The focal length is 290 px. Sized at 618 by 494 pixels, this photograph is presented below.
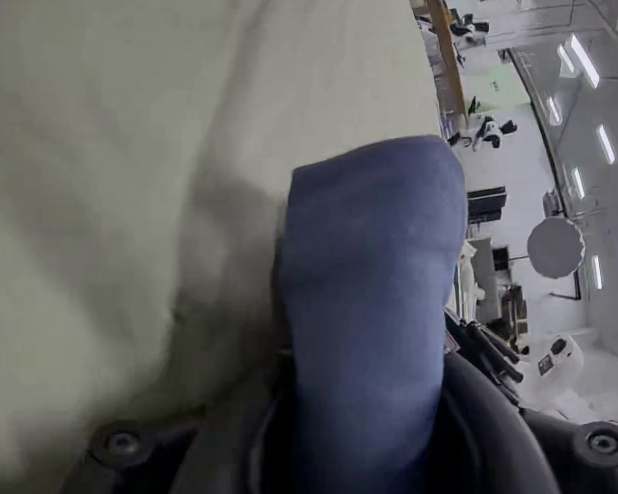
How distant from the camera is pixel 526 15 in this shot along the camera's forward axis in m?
3.604

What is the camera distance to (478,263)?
11.684 feet

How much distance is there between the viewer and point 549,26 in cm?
356.1

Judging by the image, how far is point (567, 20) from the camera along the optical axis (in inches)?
124.57

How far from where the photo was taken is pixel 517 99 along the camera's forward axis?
12.107 ft

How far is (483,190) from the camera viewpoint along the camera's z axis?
176.76 inches

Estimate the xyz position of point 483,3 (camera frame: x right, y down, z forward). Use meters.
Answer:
(3.816, -5.584, 4.064)

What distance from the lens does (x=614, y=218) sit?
3874 millimetres

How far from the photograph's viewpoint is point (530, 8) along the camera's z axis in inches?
134.65

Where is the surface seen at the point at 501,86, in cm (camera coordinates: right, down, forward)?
(348.9, -293.2, 387.7)

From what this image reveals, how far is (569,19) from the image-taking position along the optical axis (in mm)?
3130

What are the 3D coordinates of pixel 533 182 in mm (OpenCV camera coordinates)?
(5796, -1539, 5752)

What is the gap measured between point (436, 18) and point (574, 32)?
686.8 centimetres
